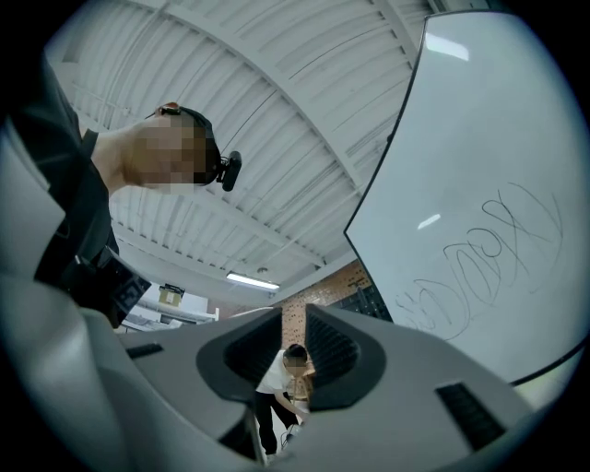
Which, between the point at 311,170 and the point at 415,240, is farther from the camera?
the point at 311,170

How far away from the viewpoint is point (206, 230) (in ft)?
6.66

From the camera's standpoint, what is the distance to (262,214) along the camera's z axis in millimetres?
2069

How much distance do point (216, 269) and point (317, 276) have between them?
89.57 inches

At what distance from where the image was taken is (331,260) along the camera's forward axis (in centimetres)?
311.9

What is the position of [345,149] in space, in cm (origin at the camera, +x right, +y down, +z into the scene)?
(67.3, -108.7, 157.1)

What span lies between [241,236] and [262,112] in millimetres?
1802

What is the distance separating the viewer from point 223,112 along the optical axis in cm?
105.5

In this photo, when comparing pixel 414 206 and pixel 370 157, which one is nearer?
pixel 414 206

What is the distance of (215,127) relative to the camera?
1.14 m

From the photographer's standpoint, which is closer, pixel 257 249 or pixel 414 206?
pixel 414 206

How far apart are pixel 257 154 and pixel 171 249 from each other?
2.35m

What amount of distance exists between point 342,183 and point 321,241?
1255 millimetres

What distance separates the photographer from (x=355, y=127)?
1.39m

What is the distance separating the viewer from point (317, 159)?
1.64 m

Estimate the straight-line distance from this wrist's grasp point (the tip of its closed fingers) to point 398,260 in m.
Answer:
0.55

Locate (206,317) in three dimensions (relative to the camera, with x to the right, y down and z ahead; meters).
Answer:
(-1.482, 1.440, 1.970)

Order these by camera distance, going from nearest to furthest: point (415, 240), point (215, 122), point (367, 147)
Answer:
point (415, 240) → point (215, 122) → point (367, 147)

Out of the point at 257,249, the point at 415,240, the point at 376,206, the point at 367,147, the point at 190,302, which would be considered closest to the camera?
the point at 415,240

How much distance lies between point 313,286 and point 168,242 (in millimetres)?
3137

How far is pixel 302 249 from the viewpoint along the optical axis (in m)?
2.79

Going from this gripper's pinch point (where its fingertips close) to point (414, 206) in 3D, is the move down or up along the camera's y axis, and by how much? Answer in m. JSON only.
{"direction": "up", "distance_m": 0.152}

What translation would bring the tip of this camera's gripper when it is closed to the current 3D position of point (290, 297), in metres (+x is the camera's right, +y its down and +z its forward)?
(-0.046, 1.568, 3.286)

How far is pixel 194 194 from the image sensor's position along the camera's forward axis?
1.46 meters

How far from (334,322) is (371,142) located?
7.271ft

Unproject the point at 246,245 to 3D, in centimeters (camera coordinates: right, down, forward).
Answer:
(-83.8, 20.8, 244.6)

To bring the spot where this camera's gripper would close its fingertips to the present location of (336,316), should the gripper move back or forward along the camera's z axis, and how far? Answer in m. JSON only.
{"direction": "back", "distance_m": 0.023}
